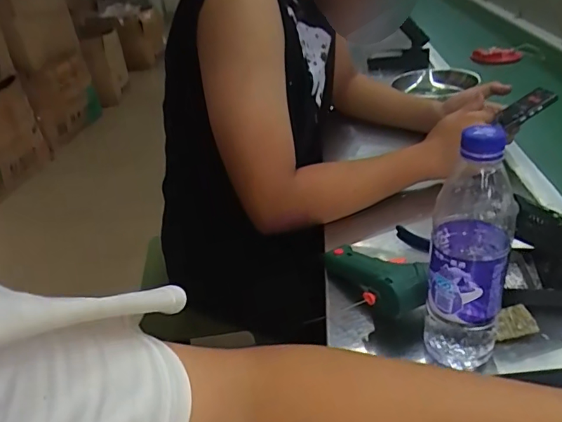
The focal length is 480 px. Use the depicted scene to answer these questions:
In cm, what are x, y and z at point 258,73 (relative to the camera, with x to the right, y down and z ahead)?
(-3.3, -19.5, 68.3)

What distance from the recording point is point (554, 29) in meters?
1.466

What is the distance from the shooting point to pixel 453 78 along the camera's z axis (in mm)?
1158

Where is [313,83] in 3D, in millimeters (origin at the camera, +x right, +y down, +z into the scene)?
(54, -215, 819)

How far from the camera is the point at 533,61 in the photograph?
1344mm

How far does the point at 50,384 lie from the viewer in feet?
0.636

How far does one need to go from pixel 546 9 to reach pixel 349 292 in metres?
1.337

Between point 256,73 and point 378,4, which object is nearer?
point 256,73

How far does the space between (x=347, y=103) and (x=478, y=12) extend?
1.957 ft

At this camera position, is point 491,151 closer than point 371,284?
Yes

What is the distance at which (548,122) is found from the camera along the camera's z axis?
1.382 m

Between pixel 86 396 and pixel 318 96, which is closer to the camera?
pixel 86 396

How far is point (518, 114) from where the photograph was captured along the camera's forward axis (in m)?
0.807

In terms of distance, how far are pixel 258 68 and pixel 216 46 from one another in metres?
0.070

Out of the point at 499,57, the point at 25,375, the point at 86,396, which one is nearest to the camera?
the point at 25,375

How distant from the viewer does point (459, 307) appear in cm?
42.7

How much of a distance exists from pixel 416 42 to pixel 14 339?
1.384m

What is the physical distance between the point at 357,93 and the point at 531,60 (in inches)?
24.56

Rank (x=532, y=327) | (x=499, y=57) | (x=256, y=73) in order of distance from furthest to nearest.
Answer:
(x=499, y=57), (x=256, y=73), (x=532, y=327)

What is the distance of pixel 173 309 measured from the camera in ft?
0.930

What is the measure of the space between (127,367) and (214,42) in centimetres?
51.7

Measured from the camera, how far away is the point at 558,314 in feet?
1.746

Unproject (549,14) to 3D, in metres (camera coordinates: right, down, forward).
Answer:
(0.788, -0.578, 1.464)
